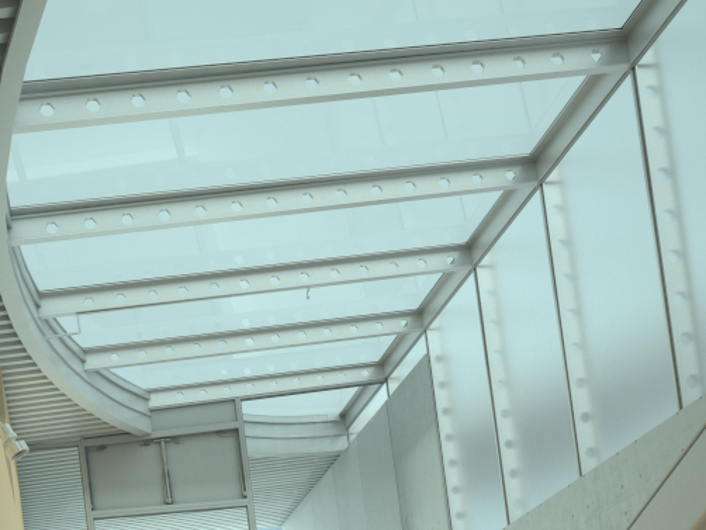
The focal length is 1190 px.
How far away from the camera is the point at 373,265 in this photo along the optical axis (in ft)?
41.4

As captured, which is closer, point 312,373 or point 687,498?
point 687,498

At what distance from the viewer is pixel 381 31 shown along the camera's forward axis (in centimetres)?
907

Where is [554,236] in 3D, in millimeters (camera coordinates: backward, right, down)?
(-11018, 1688, -186)

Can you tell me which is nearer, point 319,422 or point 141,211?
point 141,211

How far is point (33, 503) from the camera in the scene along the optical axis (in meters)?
14.2

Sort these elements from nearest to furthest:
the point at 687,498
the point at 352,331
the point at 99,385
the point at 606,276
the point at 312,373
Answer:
1. the point at 687,498
2. the point at 606,276
3. the point at 99,385
4. the point at 352,331
5. the point at 312,373

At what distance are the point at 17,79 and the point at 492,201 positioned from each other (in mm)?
5579

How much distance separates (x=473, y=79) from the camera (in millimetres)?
9454

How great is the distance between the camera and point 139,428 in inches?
575

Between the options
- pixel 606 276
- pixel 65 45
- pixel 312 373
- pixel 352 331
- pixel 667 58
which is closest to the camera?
pixel 65 45

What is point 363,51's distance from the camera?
923 cm

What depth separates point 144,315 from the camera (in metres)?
12.8

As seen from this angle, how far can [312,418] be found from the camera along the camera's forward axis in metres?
15.5

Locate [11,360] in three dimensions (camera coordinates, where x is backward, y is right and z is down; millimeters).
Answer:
(-11780, -3257, 827)

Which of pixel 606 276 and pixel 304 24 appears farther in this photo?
pixel 606 276

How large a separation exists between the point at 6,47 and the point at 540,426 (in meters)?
5.81

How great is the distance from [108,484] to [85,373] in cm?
194

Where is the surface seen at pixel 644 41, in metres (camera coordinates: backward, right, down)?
(-9.62, 2.00, -1.41)

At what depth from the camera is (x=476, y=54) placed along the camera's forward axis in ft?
31.4

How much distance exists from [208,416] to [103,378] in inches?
68.5

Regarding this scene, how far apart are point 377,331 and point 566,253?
384 cm

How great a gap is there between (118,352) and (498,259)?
165 inches
